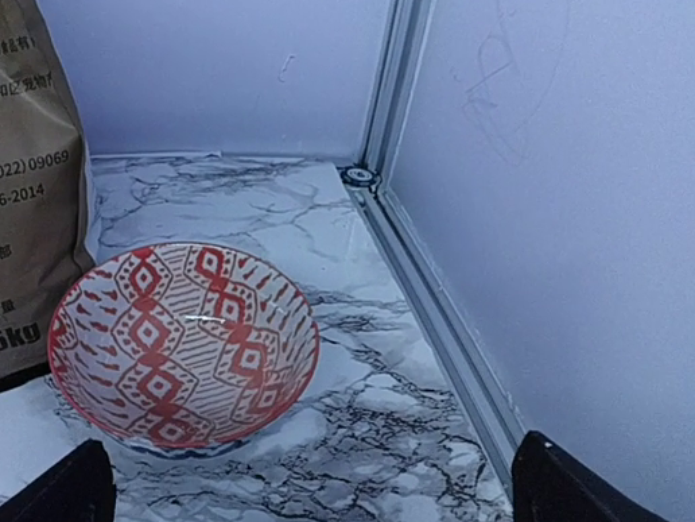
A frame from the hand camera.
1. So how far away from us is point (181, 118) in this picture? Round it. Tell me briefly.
In this image, the depth of point (181, 118) is roughly 43 cm.
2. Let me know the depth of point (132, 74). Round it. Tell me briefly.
Point (132, 74) lies at roughly 39 cm from the camera.
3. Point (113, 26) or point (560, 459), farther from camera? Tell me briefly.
Of point (113, 26) and point (560, 459), the camera is farther from point (113, 26).
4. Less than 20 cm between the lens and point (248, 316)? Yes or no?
No
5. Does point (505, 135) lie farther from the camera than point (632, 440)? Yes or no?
Yes
